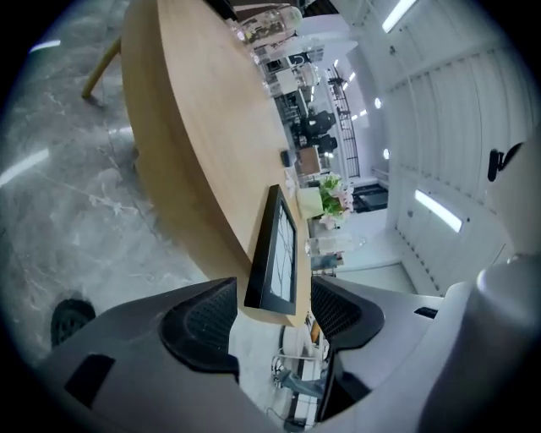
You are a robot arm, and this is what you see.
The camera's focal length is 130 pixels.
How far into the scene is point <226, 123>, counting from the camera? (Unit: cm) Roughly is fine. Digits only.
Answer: 10
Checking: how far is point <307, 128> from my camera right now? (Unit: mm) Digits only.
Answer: 2848
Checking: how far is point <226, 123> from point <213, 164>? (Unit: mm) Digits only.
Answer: 53
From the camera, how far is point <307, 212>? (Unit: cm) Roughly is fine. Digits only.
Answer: 39
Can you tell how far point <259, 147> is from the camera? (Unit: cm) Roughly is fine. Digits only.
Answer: 17
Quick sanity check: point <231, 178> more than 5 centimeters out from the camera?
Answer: Yes
